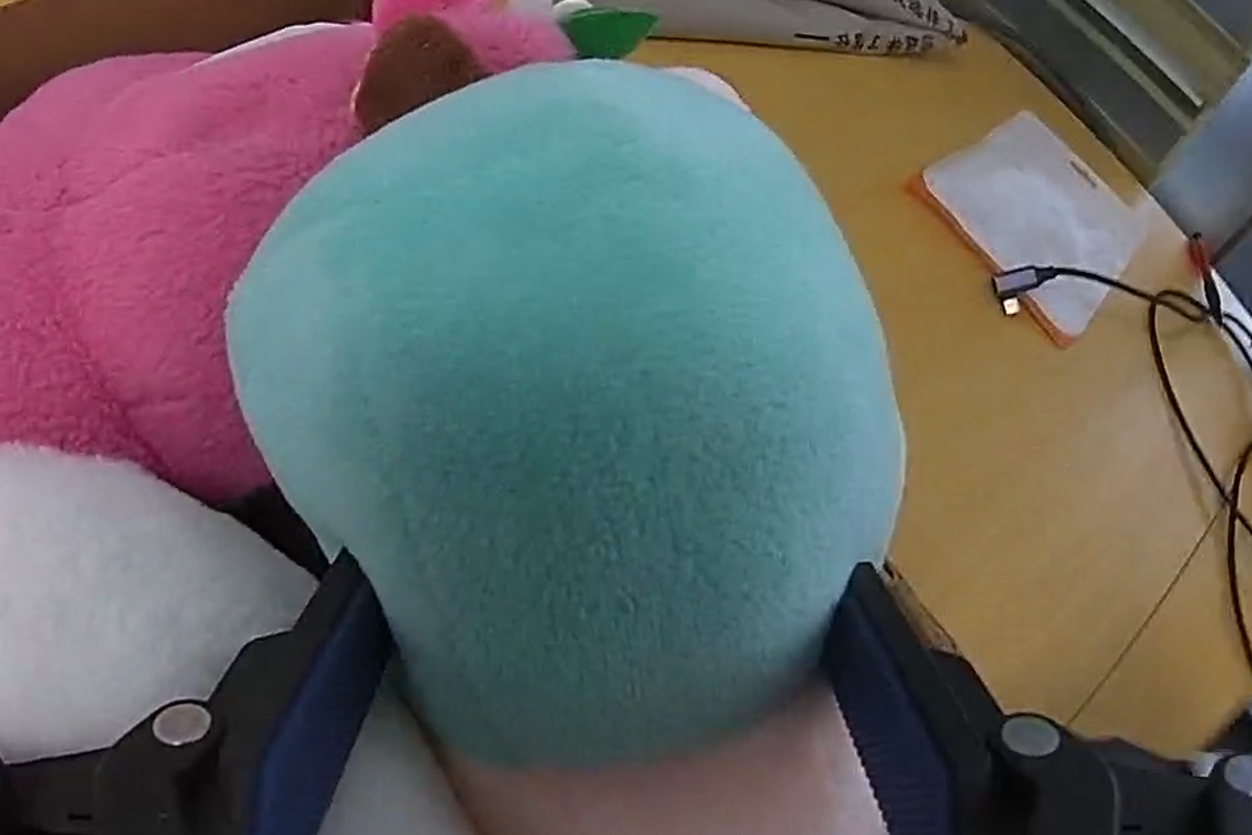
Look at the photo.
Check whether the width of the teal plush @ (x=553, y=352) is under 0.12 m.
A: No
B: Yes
B
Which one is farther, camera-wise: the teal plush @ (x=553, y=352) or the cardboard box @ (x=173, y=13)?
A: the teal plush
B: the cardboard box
B
